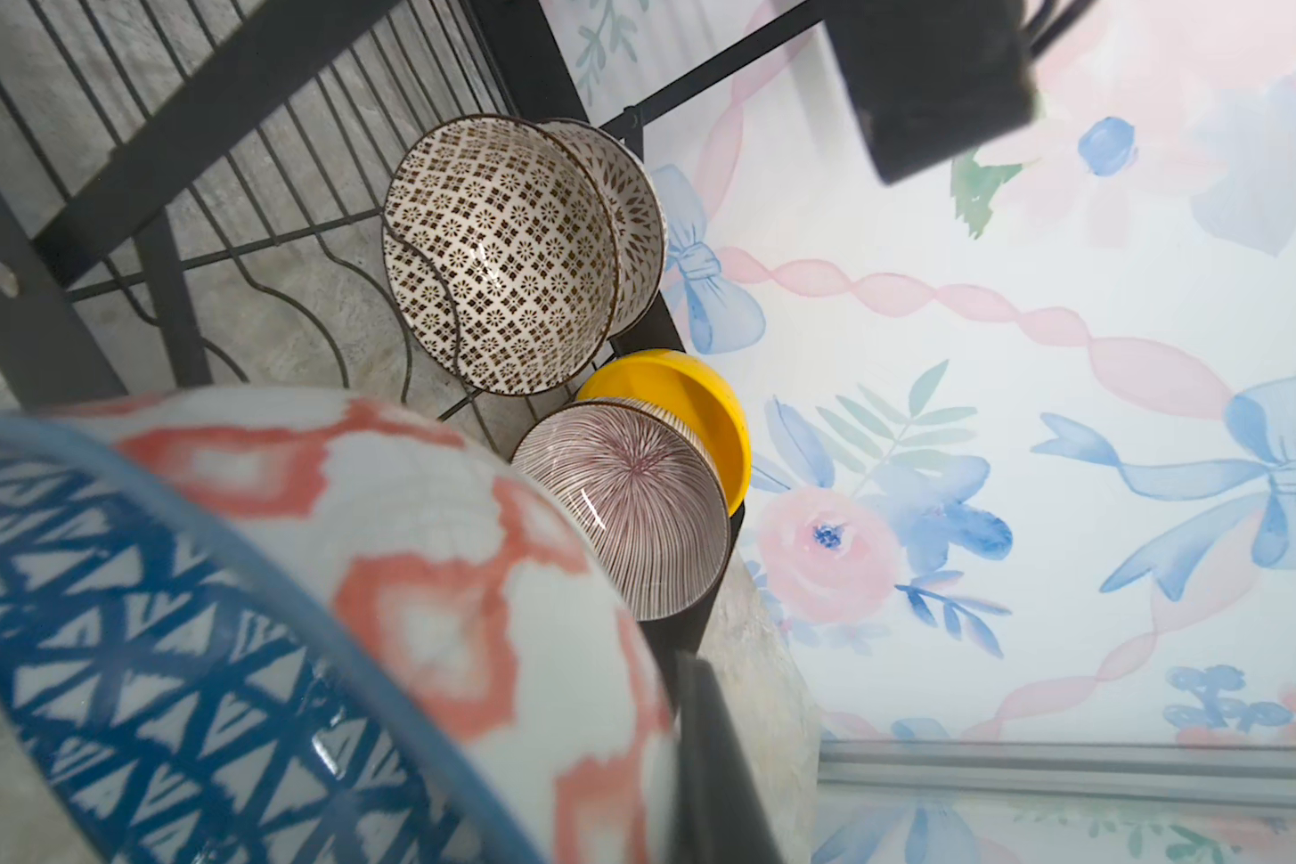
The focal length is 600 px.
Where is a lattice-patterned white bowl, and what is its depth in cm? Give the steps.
Pixel: (494, 202)
Edges: (384, 254), (617, 254)
Size in the image = 617 - 384 = 233 px
True size ≈ 10.8 cm
Depth = focal length · true size / size in the image = 600 · 10.8 / 233 = 27.8 cm
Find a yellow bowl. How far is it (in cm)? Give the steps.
Pixel: (661, 377)
Edges: (615, 361), (750, 463)
Size in the image = √((750 - 615)² + (463 - 361)²) = 169 px
True size ≈ 9.4 cm
Depth = focal length · true size / size in the image = 600 · 9.4 / 169 = 33.4 cm
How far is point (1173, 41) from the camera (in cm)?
31.3
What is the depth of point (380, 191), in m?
0.305
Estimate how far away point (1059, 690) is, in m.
0.509
